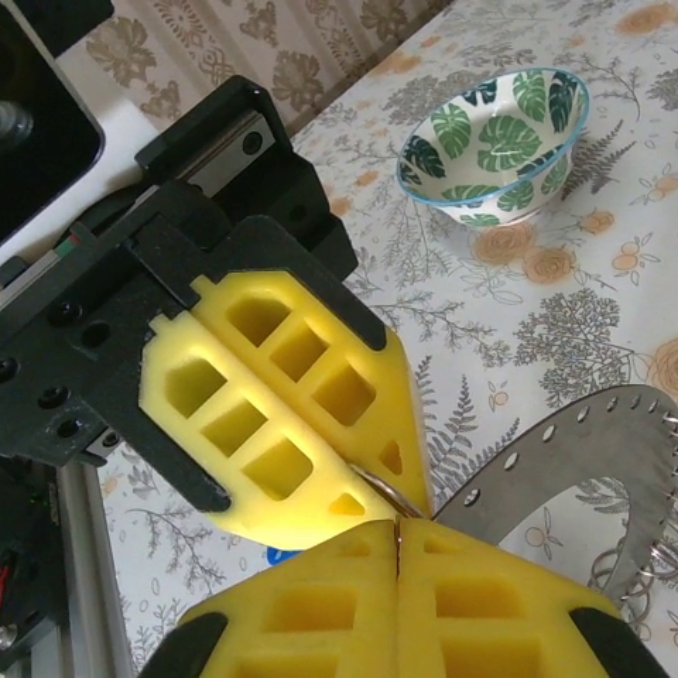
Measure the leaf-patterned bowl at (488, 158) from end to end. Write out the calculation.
True span: about 11.7 cm
Edge pixels: (438, 208), (572, 74)
Span in the image = sqrt((572 - 438)^2 + (208 - 74)^2) = 190 px
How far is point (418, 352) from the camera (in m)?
0.331
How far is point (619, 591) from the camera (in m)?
0.206
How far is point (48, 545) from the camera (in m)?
0.373
